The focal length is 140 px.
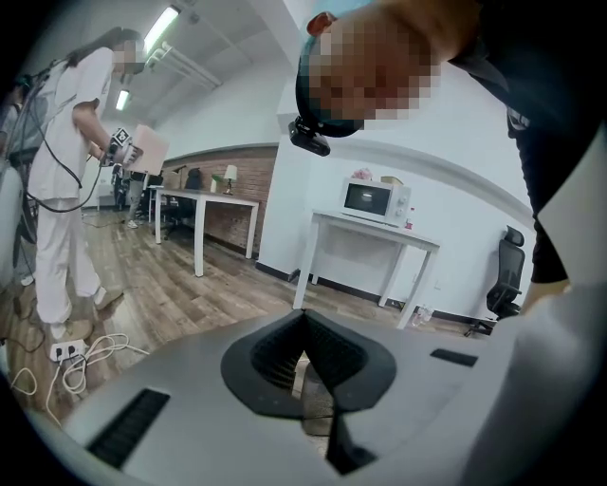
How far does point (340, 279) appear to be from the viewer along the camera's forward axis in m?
1.462

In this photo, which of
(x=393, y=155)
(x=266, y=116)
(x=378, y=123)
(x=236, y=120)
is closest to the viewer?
(x=378, y=123)

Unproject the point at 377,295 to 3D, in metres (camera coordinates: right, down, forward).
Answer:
(0.776, 0.574, 1.337)

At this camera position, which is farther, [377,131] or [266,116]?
[266,116]

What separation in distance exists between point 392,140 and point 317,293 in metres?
1.603

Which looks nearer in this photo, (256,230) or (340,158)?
(340,158)

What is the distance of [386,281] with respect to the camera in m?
1.298

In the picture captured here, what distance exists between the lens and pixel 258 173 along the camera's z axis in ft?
5.554

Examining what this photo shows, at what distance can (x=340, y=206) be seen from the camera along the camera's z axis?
95.3 cm

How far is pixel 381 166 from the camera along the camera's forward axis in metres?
1.188

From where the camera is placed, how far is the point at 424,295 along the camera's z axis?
1163 millimetres

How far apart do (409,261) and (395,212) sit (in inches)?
29.36

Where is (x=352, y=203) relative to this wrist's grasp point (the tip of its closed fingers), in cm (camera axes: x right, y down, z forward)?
(32.4, -30.1, 79.7)

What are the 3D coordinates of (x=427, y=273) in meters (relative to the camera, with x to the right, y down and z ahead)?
(0.756, 0.202, 0.694)

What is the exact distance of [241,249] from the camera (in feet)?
6.305

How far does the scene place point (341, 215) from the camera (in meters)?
0.821

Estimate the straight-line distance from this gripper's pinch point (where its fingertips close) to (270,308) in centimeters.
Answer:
103.9

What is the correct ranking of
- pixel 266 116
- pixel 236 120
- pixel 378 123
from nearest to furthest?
pixel 378 123
pixel 266 116
pixel 236 120

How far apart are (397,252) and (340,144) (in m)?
1.228

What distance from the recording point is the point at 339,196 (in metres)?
1.368

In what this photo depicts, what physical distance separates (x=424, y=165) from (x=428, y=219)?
0.530 metres

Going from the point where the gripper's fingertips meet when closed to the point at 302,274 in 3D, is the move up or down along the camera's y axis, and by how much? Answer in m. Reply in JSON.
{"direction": "down", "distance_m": 0.187}

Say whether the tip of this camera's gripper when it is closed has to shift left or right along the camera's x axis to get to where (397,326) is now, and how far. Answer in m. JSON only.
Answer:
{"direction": "right", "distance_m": 0.633}

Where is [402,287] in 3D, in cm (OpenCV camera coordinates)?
(101.8, 47.4, 124.4)

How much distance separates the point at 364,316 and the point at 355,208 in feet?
2.997

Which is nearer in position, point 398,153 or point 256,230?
point 398,153

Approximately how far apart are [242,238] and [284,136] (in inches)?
54.91
